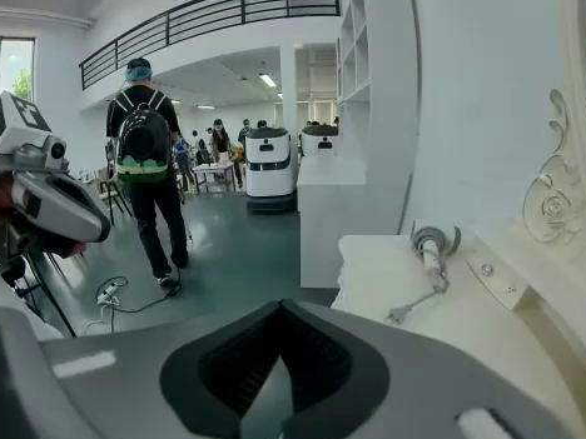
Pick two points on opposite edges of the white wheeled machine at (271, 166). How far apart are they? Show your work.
Real size: about 104.4 cm
Edge pixels: (271, 128), (271, 211)
Apparent size = 211 - 128 = 83 px
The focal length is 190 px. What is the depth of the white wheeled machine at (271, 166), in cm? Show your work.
Depth = focal length * real size / apparent size = 190 * 104.4 / 83 = 239.0 cm
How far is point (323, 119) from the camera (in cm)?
383.2
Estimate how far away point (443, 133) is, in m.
0.595
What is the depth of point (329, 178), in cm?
109.3
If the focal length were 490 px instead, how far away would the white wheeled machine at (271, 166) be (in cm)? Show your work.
Depth = focal length * real size / apparent size = 490 * 104.4 / 83 = 616.3 cm
